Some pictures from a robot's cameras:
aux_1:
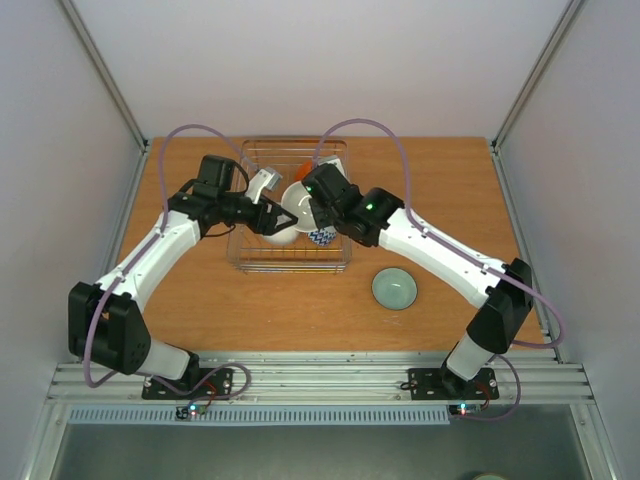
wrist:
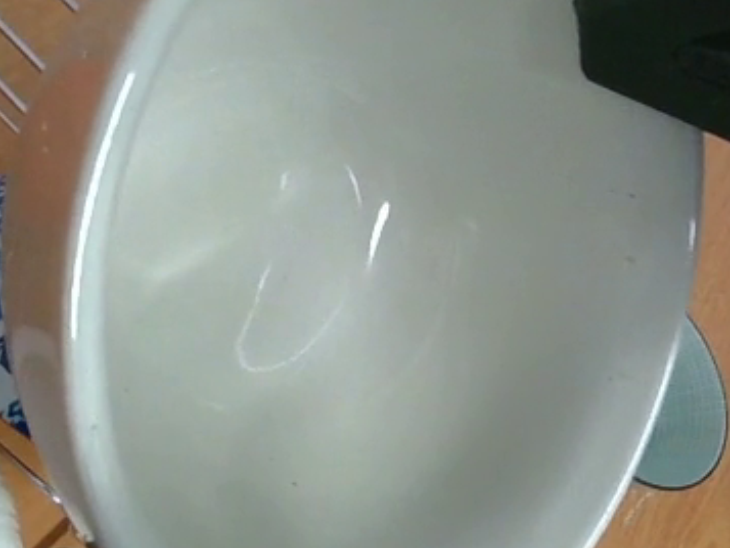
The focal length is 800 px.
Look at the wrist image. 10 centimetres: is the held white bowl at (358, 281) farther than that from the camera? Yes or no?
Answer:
yes
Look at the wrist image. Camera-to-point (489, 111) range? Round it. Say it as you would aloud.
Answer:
fourteen centimetres
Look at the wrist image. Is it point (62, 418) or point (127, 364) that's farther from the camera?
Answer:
point (127, 364)
